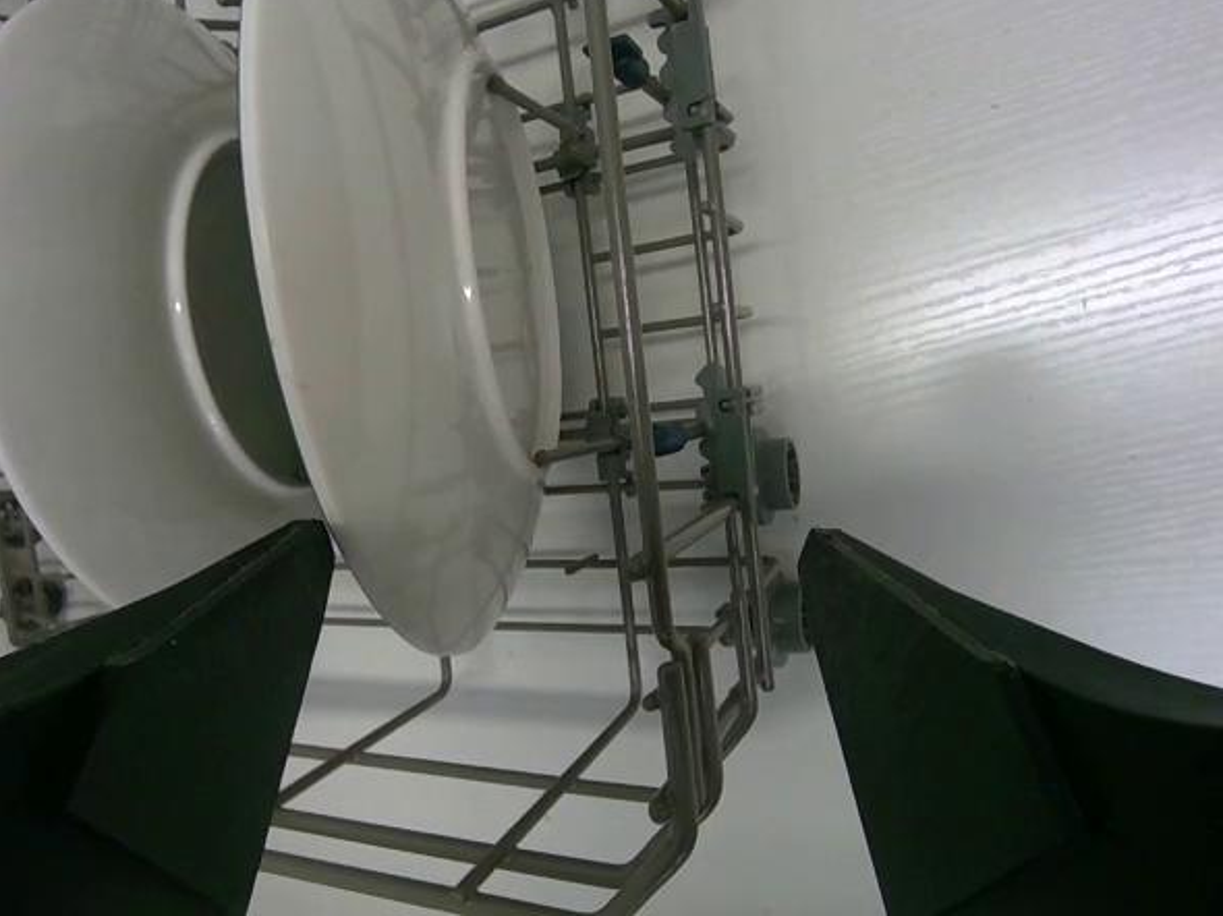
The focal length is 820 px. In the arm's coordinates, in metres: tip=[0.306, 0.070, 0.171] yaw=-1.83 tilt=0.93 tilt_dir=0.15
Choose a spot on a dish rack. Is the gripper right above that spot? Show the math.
Dish rack: at (734, 461)
Spot straight below the gripper: (731, 489)
Offset right in the picture ≈ 0.001 m
Offset up in the picture ≈ 0.009 m
Picture right, in the arm's axes = (cos(yaw), sin(yaw)) = (cos(-1.83), sin(-1.83)) = (-0.256, -0.967)
Picture up, in the arm's axes = (-sin(yaw), cos(yaw)) = (0.967, -0.256)
Move = offset right × picture right + offset up × picture up = 0.001 × (-0.256, -0.967) + 0.009 × (0.967, -0.256) = (0.008, -0.003) m
Goal = tip + move = (0.306, 0.070) + (0.008, -0.003) = (0.314, 0.067) m
Distance to move = √(0.008² + (-0.003)²) = 0.009 m
Lined up (within 0.02 m)? 0.009 < 0.02, so yes
